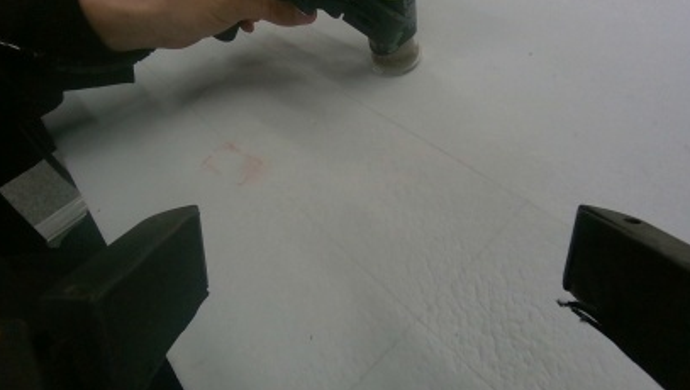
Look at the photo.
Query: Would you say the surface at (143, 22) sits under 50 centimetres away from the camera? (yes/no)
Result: Yes
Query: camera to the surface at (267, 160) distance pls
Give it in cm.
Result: 26.7
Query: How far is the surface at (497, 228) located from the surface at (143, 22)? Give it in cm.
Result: 26.5
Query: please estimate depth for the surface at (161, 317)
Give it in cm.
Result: 7.3
